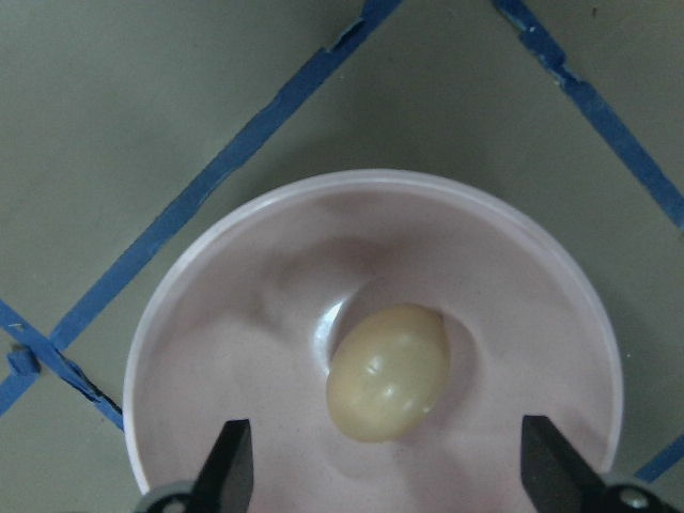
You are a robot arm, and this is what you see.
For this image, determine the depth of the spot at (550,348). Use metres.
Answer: Approximately 0.183 metres.
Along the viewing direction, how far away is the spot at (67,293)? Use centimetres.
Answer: Roughly 21.3 centimetres.
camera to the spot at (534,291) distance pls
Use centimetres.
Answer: Depth: 17.8 centimetres.
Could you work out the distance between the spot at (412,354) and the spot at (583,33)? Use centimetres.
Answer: ~14.3 centimetres
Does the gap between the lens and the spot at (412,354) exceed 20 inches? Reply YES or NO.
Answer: NO
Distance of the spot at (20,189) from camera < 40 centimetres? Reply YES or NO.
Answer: YES
